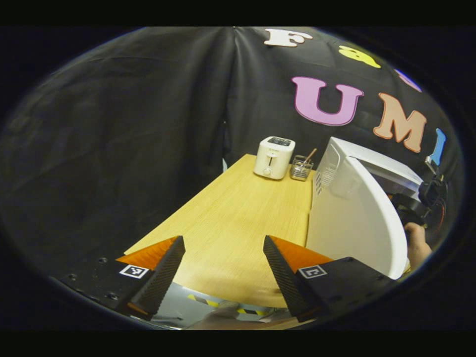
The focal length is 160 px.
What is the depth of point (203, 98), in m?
0.593
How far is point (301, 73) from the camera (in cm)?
48.5
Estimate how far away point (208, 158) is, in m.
0.816
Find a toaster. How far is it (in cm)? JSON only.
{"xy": [274, 157], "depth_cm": 54.7}
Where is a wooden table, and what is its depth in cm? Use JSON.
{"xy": [230, 223], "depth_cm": 39.5}
